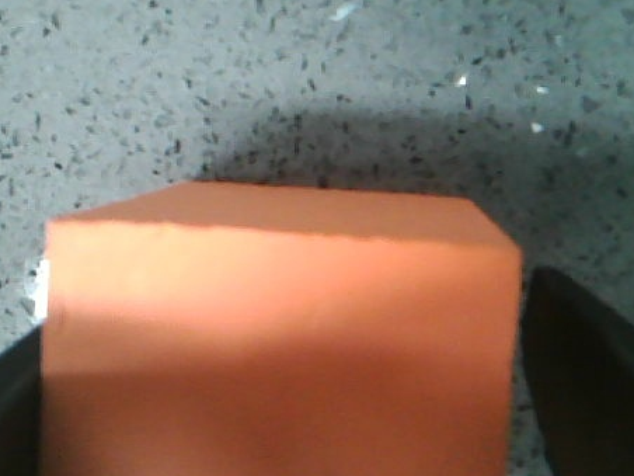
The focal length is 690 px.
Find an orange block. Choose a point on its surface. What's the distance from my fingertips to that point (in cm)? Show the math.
Where the fingertips would meet: pixel (338, 327), depth ≈ 11.7 cm
Orange block: pixel (277, 339), depth ≈ 8.5 cm
Forward = object depth − fingertip depth = 8.5 − 11.7 = -3.2 cm
Right of the fingertips ≈ -0.8 cm
Down from the fingertips ≈ -0.7 cm
Distance = √(forward² + right² + down²) = √((-3.2)² + (-0.8)² + (-0.7)²) = 3.4 cm
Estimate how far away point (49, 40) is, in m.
0.151
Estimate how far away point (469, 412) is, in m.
0.083
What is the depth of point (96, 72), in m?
0.150
